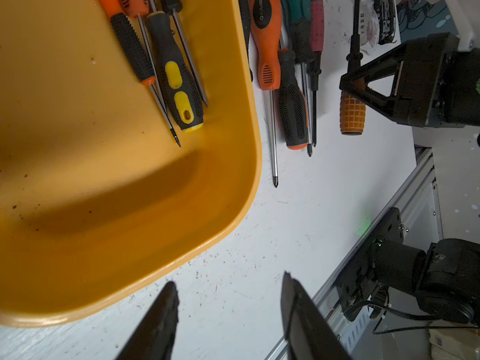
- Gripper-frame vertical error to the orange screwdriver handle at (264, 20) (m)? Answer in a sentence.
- In the wrist camera image, the vertical offset of the orange screwdriver handle at (264, 20) from the gripper's pointing line is 0.083 m up.
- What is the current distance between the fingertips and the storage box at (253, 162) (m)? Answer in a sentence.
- The straight-line distance between the gripper tips and the storage box at (253, 162) is 0.090 m.
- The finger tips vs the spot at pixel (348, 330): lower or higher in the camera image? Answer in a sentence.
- The finger tips are higher in the camera image.
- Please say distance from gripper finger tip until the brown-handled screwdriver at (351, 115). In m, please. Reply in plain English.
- Distance from the fingertips to the brown-handled screwdriver at (351, 115): 0.232 m.
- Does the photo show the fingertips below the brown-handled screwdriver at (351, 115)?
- Yes.
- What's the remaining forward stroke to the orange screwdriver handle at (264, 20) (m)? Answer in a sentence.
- Along the tool axis, the orange screwdriver handle at (264, 20) sits beyond the tool tip by 0.195 m.
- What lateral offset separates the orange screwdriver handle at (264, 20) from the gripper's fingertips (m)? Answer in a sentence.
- The TCP must translate sideways to align with the orange screwdriver handle at (264, 20), by 0.032 m to the right.
